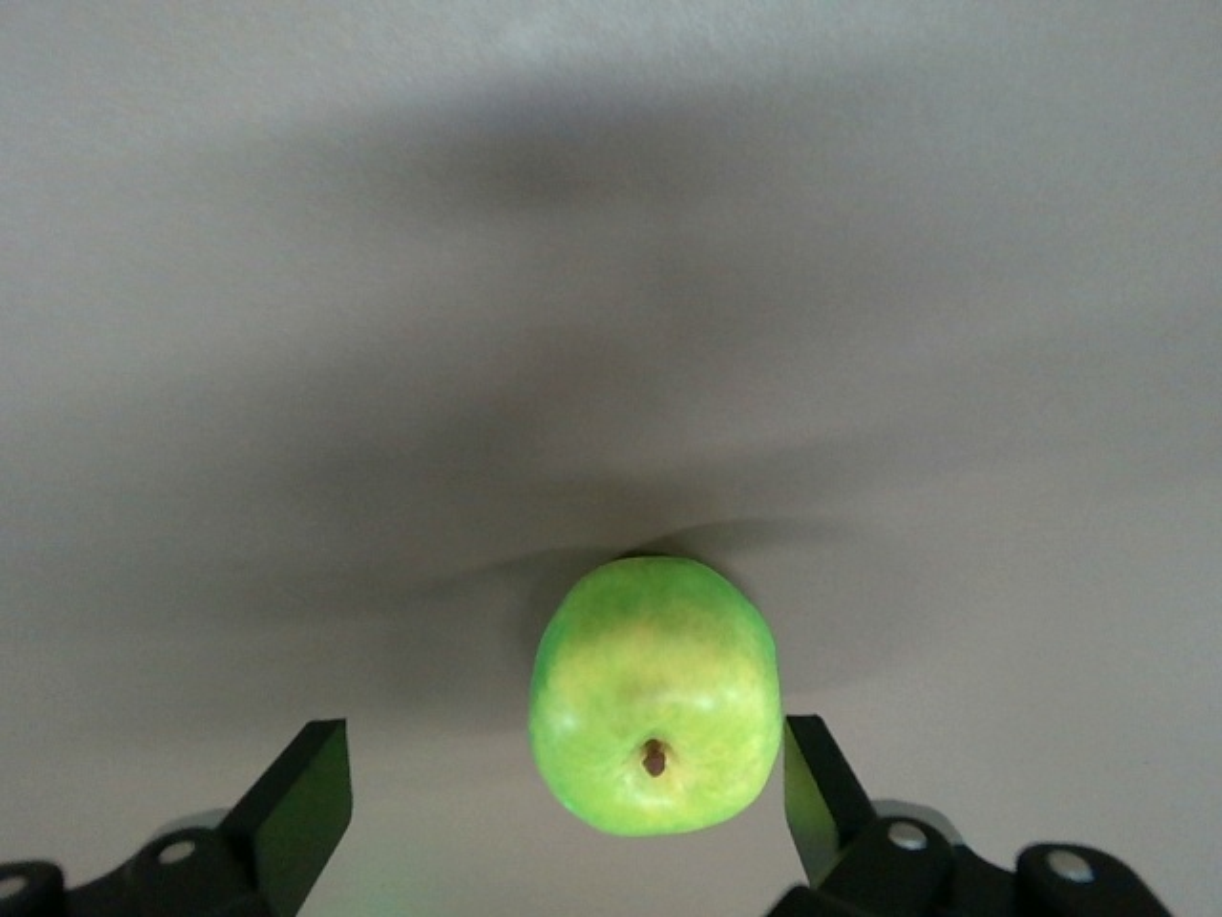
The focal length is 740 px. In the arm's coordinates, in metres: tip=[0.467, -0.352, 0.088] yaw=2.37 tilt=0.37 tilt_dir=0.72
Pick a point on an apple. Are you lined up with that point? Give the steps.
Apple: pixel (655, 686)
Where the gripper would land: (587, 511)
Offset right in the picture: about 0.021 m
Offset up in the picture: about -0.019 m
Picture right, in the arm's axes = (cos(yaw), sin(yaw)) = (cos(2.37), sin(2.37)) = (-0.717, 0.697)
Picture up, in the arm's axes = (-sin(yaw), cos(yaw)) = (-0.697, -0.717)
Move = offset right * picture right + offset up * picture up = 0.021 * (-0.717, 0.697) + (-0.019) * (-0.697, -0.717) = (-0.002, 0.028) m
Goal = tip + move = (0.467, -0.352) + (-0.002, 0.028) = (0.465, -0.324) m
Length of the move = sqrt((-0.002)^2 + 0.028^2) = 0.028 m
Lined up (within 0.02 m)? 0.028 >= 0.02, so no
